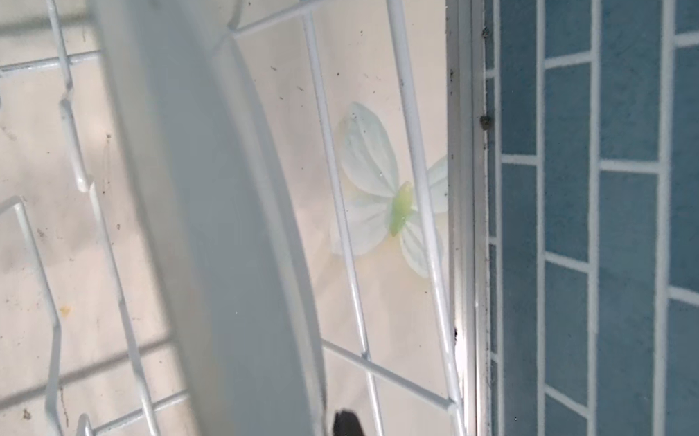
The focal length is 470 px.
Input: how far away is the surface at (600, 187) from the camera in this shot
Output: 30.3 centimeters
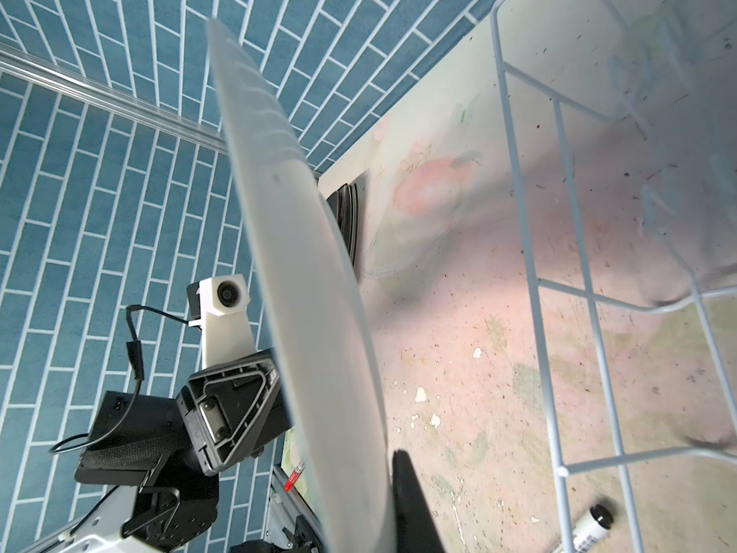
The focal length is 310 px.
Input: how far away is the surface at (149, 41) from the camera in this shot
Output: 56.5 centimeters
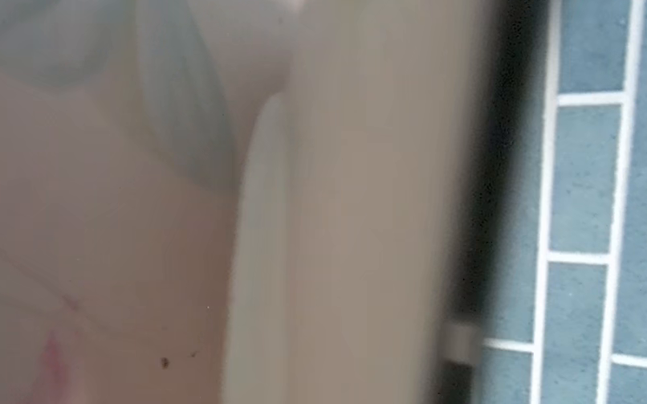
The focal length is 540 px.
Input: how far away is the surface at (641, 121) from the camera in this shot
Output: 31.3 centimeters
